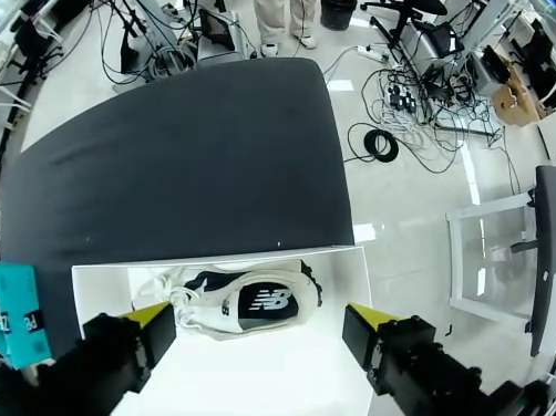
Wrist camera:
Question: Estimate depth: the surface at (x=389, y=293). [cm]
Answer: 106.2

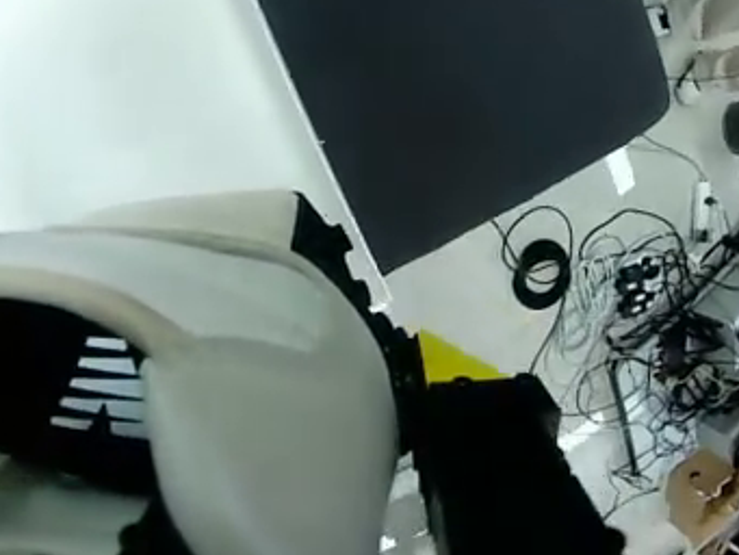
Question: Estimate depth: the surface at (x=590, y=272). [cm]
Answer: 130.8

